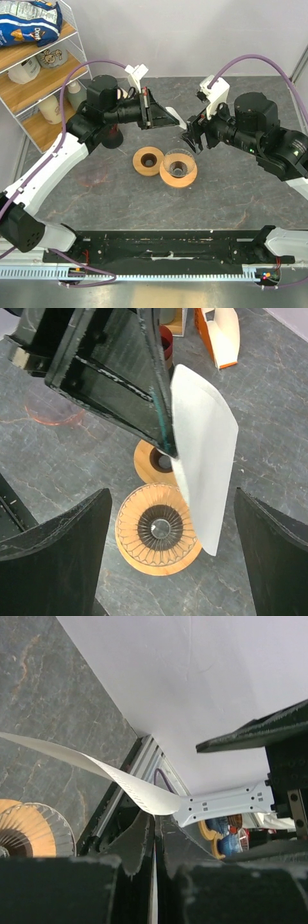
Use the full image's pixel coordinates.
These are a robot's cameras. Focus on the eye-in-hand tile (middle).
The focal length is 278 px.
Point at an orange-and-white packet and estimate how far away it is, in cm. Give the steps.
Position in the image: (222, 334)
Endpoints: (202, 339), (240, 336)
Span in pixels = √((240 − 202)² + (339 − 336)²) = 38 px
Physical span ≈ 8.3 cm
Distance from the camera = focal length × physical span / span in pixels = 278 × 8.3 / 38 = 60.7 cm
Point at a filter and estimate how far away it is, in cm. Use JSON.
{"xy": [203, 455], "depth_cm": 17.9}
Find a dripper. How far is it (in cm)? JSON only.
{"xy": [159, 528], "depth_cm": 37.8}
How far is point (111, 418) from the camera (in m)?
0.166
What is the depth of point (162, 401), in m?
0.165
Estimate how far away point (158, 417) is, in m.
0.169
